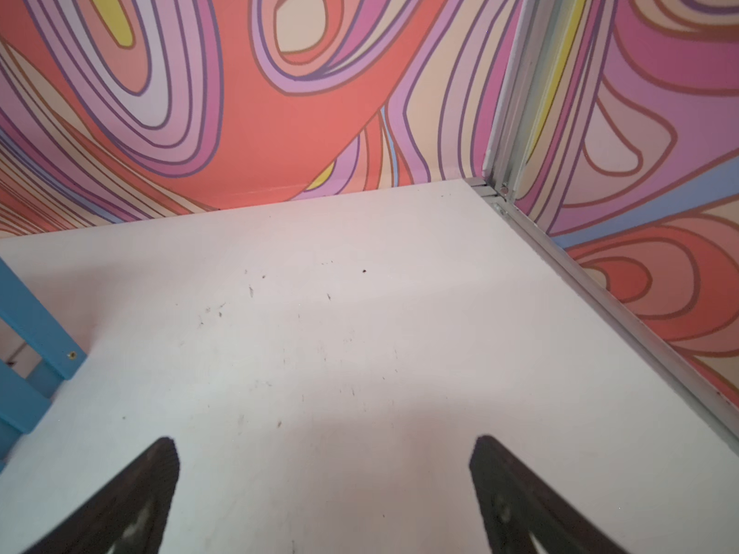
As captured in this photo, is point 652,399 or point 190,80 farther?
point 190,80

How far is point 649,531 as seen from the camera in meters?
0.168

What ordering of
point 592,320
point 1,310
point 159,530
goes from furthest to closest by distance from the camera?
1. point 592,320
2. point 1,310
3. point 159,530

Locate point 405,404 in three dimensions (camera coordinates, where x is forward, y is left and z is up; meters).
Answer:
(0.206, -0.022, -0.077)

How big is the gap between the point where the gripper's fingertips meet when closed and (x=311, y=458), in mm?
101

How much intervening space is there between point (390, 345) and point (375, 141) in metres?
0.290

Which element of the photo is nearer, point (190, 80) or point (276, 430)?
point (276, 430)

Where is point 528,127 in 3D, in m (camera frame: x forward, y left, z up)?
(0.429, -0.200, 0.179)

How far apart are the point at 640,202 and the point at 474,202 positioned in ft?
0.468

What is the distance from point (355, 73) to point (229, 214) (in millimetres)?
224

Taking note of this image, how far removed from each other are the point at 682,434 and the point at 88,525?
27.7 centimetres

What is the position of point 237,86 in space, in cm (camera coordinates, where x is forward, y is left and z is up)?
(35.5, 16.0, 21.4)

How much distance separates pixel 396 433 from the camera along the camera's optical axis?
19.2 cm

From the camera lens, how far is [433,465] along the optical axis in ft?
0.595

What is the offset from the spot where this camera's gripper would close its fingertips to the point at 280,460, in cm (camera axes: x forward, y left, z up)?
(8.3, 4.0, -5.1)

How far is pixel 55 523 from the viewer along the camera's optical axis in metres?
0.147

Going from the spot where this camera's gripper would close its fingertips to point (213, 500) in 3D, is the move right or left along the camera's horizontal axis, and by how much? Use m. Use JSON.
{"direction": "left", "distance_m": 0.074}

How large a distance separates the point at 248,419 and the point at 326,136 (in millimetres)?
340

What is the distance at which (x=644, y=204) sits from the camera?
31.3 cm

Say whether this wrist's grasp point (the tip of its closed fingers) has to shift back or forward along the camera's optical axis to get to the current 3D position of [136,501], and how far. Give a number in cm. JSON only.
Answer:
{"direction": "back", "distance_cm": 3.0}

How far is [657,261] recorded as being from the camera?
1.012ft

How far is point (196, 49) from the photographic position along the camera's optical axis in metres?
0.326

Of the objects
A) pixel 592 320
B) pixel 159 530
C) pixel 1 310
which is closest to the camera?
pixel 159 530

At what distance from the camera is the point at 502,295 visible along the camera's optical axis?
28.0 centimetres

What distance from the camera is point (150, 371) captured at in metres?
0.213

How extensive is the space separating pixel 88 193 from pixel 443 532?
531mm

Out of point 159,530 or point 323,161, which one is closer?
point 159,530
